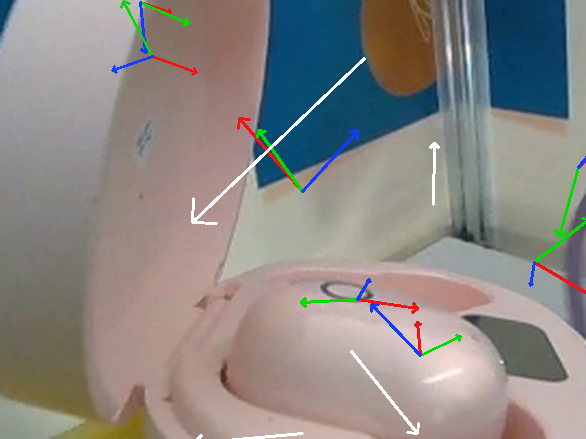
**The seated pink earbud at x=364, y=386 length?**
2.1 cm

